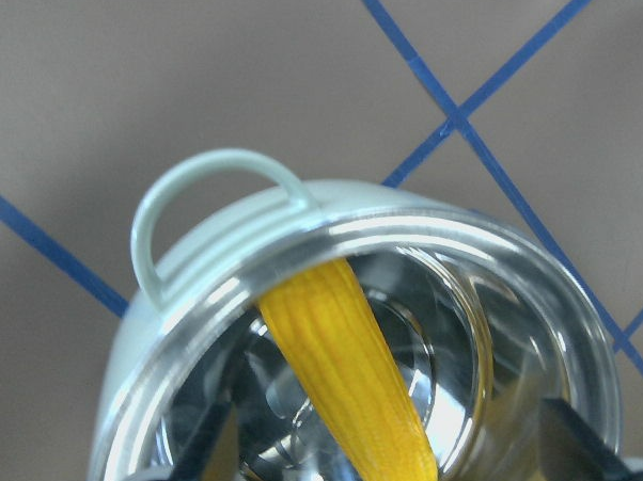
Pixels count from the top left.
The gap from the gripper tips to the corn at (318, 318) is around 7 centimetres.
